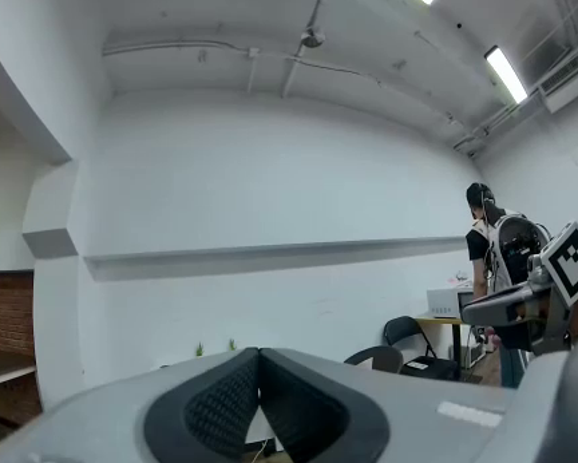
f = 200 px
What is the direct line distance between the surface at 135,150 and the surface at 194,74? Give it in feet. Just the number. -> 3.2
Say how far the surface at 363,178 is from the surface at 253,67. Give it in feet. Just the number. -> 4.7
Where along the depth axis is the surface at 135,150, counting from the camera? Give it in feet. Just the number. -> 4.2
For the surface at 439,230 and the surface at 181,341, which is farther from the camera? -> surface at 439,230
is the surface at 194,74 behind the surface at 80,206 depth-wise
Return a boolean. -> True
